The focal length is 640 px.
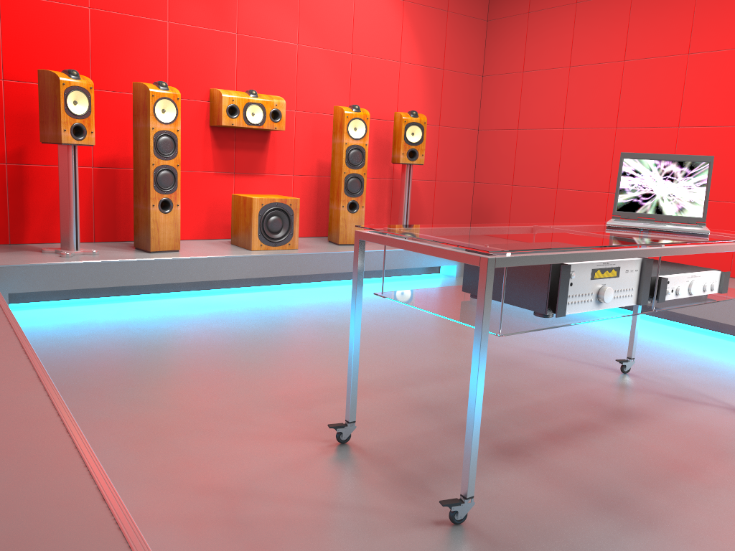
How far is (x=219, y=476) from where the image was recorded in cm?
176

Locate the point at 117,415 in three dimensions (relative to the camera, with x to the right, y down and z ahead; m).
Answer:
(-0.83, 0.47, 2.12)

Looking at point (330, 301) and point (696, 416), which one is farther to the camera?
point (330, 301)

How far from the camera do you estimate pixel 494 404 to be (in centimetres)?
242

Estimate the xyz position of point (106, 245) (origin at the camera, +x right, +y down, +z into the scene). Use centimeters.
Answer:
(-173, -20, 421)

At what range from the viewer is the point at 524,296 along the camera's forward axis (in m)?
1.78

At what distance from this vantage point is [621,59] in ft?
16.0

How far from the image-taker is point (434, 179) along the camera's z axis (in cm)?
592

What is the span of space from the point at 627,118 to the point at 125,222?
3778 millimetres

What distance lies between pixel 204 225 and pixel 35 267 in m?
1.47

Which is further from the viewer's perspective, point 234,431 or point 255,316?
point 255,316

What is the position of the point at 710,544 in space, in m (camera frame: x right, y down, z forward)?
(0.84, 0.66, 1.56)

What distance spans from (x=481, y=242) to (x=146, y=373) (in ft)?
5.14

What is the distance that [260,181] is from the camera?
4.92m

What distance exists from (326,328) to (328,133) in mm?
2305

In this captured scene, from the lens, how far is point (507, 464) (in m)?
1.93

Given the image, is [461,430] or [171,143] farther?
[171,143]

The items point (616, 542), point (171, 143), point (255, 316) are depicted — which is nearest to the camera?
point (616, 542)

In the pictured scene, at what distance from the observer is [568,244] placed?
170 cm

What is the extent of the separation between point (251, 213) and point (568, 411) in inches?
102

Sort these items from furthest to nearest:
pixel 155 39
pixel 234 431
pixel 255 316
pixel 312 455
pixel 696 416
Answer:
pixel 155 39, pixel 255 316, pixel 696 416, pixel 234 431, pixel 312 455

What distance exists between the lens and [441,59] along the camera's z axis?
5.73m

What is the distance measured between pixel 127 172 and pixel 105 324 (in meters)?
1.50
